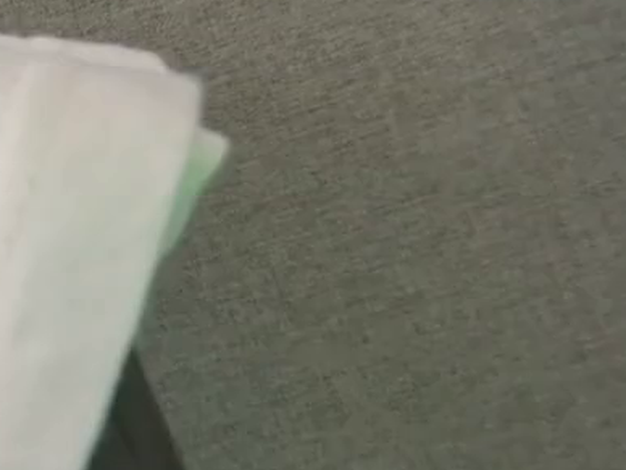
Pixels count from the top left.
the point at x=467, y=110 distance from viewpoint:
16.2cm
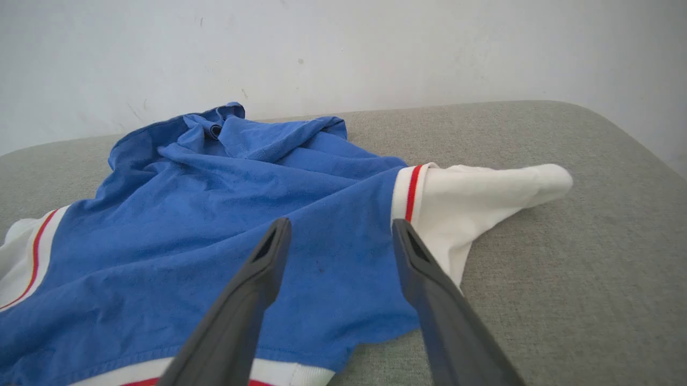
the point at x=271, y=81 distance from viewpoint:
49.2cm
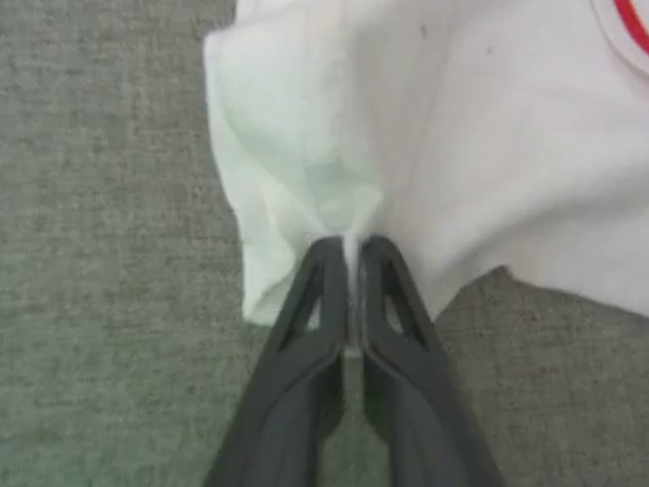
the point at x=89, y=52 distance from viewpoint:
10.8cm
